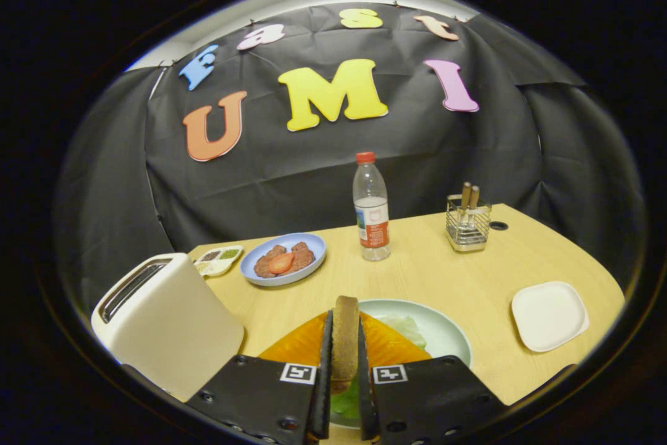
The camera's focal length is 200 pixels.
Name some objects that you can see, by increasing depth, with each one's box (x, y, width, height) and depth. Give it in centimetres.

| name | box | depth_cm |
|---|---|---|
| light green plate | [330, 299, 142, 130] | 17.2 |
| clear plastic bottle | [353, 152, 37, 109] | 34.4 |
| metal wire basket | [446, 194, 45, 58] | 36.0 |
| tomato slice | [268, 252, 26, 22] | 38.5 |
| cooked meat patty | [254, 245, 33, 33] | 39.1 |
| cooked meat patty | [280, 242, 34, 34] | 41.5 |
| white square plate | [194, 245, 49, 33] | 41.7 |
| blue plate | [240, 233, 86, 53] | 47.5 |
| yellow letter | [279, 59, 109, 73] | 51.5 |

